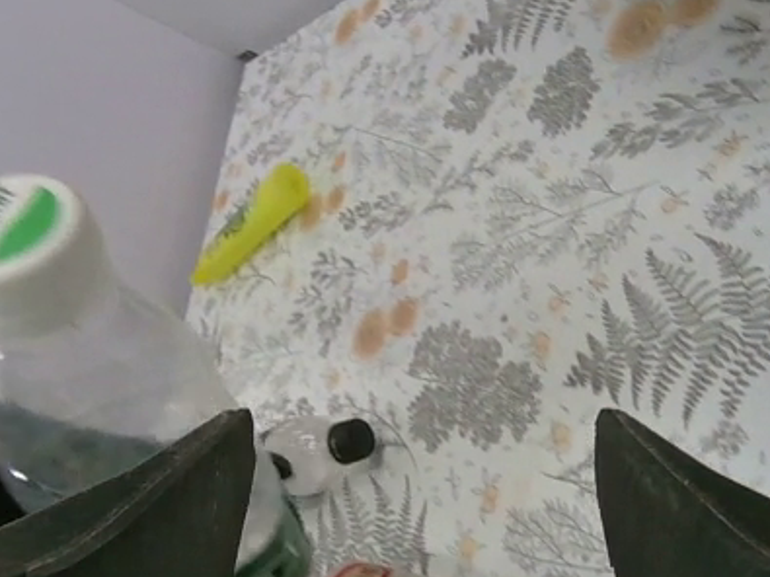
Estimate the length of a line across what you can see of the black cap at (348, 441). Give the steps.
Physical size ≈ 3.4 cm
Edges: (328, 447), (375, 435)
Size in pixels = √((375 - 328)² + (447 - 435)²) = 49 px
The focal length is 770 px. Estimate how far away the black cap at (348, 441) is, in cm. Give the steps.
Distance = focal length · physical size / size in pixels = 770 · 3.4 / 49 = 53.4 cm
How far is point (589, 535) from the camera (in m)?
0.401
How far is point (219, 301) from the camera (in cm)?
83.3
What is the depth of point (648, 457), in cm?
11.5
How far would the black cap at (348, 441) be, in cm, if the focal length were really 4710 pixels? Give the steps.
Distance = focal length · physical size / size in pixels = 4710 · 3.4 / 49 = 326.8 cm
